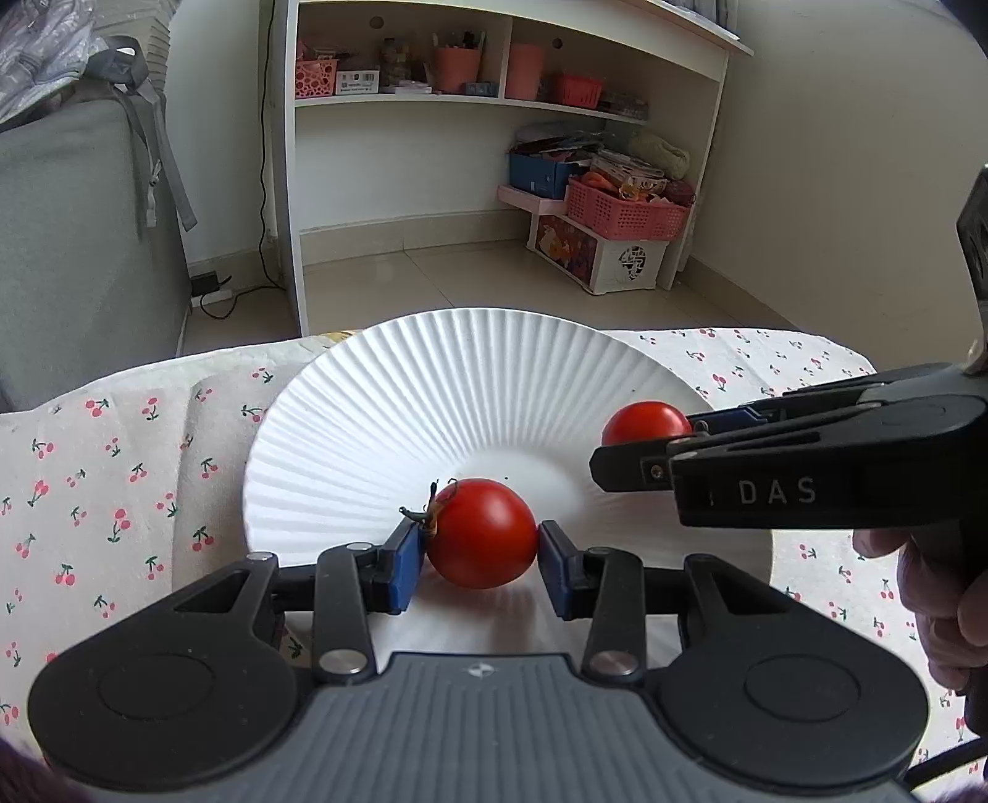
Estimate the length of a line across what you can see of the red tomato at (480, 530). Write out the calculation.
Real size ≈ 3.6 cm
Endpoints: (480, 479), (480, 590)
Apparent size = 590 − 479 = 111 px
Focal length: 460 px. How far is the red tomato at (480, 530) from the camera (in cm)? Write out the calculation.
Depth = focal length × real size / apparent size = 460 × 3.6 / 111 = 14.9 cm
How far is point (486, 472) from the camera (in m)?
0.212
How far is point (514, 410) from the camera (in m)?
0.230
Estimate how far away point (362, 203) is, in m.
1.072
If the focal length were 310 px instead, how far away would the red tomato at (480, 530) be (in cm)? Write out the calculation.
Depth = focal length × real size / apparent size = 310 × 3.6 / 111 = 10.1 cm
